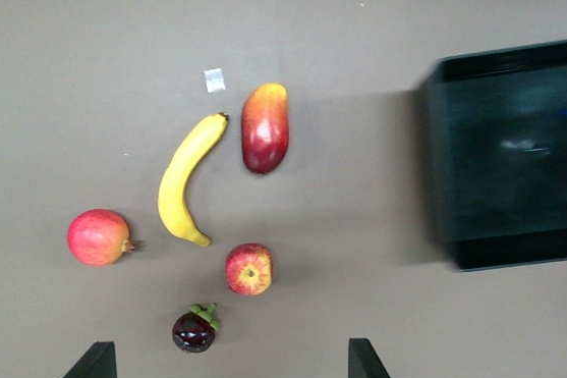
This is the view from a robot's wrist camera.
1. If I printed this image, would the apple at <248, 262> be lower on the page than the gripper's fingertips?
No.
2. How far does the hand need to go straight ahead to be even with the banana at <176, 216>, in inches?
15 inches.
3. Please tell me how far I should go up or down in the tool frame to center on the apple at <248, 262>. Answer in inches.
Down 2 inches.
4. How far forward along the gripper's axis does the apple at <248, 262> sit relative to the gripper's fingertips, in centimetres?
36 centimetres.
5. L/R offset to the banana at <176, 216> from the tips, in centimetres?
Left 10 centimetres.
